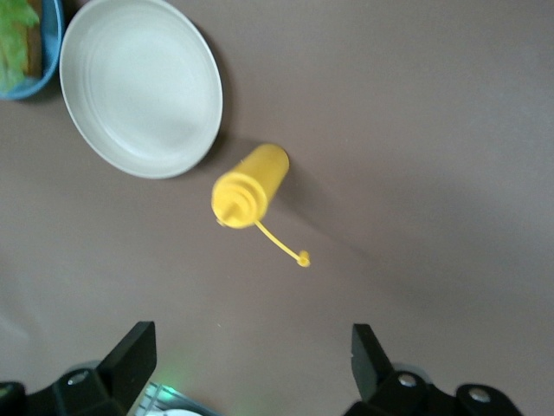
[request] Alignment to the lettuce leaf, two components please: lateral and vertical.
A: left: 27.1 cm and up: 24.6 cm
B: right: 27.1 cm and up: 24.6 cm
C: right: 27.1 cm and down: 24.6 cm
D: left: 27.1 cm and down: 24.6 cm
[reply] A
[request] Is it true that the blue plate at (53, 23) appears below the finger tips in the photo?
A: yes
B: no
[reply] B
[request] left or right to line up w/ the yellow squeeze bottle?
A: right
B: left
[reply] B
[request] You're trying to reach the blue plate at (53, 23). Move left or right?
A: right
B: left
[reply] B
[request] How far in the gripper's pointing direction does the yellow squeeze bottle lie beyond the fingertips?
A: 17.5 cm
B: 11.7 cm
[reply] B
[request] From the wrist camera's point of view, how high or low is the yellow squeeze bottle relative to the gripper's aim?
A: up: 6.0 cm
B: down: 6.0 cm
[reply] A
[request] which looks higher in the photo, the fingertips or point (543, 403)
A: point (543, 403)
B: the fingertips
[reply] B
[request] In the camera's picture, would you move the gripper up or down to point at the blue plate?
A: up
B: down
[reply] A
